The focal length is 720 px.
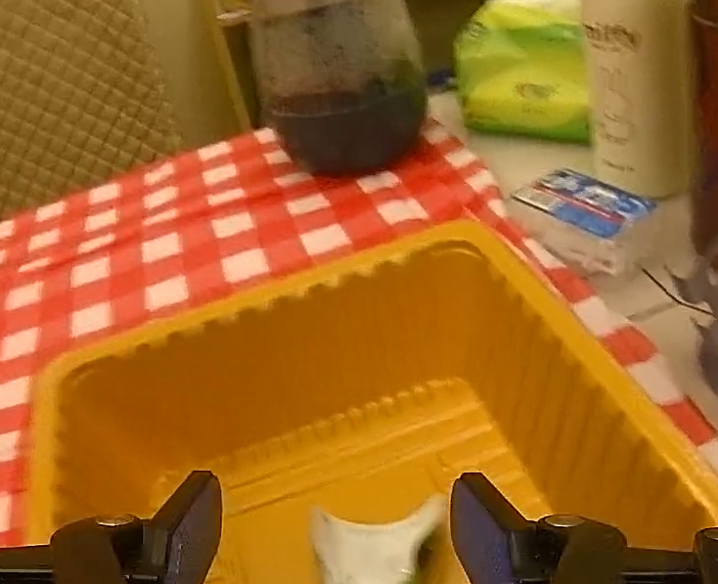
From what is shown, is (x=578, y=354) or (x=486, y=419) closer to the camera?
(x=578, y=354)

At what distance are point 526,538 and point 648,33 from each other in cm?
36.6

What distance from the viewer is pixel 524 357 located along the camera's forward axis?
0.28 metres

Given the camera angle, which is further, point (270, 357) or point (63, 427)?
point (270, 357)

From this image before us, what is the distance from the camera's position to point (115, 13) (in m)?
1.10

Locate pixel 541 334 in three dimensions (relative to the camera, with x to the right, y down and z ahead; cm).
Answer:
(6.9, 1.6, 27.0)

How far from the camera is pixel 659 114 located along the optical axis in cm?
41.2

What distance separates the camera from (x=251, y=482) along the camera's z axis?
0.32 metres

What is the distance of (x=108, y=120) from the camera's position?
1.16 meters

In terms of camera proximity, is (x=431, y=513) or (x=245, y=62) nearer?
(x=431, y=513)

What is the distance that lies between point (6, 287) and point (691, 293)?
0.47 meters

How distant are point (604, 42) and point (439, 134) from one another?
19.4 centimetres

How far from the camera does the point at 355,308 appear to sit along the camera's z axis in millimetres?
329

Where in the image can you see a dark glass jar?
(338, 67)

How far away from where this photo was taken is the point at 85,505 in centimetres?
26.1

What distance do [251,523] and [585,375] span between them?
15.1cm

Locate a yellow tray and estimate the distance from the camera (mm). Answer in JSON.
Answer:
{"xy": [358, 292], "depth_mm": 327}

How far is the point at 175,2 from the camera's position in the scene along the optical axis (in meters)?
1.30

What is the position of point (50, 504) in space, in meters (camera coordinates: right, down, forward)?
(-0.111, 0.076, 0.239)
